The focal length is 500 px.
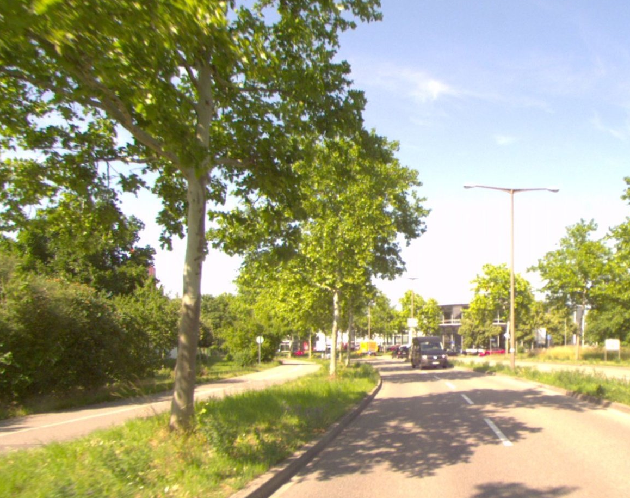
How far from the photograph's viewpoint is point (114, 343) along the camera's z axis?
64.1 feet

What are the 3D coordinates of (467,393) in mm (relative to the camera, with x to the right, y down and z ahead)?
(5362, 4947, 16304)

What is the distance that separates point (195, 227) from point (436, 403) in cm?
912

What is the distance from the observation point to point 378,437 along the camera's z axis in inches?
361

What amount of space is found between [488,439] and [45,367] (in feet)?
41.2

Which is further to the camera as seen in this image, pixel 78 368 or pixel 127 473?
pixel 78 368

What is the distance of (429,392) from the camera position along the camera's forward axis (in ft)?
57.5

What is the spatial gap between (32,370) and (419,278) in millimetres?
49435

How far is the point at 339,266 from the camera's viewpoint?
68.5ft

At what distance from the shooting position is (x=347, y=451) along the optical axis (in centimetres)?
816

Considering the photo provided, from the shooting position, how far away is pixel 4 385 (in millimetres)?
13881

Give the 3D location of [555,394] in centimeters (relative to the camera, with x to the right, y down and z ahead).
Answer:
(778, 454, 1431)

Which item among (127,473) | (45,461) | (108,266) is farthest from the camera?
(108,266)

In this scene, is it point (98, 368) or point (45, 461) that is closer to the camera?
point (45, 461)

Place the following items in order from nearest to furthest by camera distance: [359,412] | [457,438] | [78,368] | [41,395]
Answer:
1. [457,438]
2. [359,412]
3. [41,395]
4. [78,368]

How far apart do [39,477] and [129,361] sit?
45.5 ft

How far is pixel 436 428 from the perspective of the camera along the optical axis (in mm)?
9680

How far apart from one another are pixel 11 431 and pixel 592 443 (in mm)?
11840

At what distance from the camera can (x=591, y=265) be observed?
1395 inches

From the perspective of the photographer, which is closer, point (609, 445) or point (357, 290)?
point (609, 445)

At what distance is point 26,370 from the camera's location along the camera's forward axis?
46.9ft

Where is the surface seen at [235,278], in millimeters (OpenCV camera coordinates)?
(-3109, 1441, 24155)

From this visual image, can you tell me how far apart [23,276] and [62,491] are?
9722mm
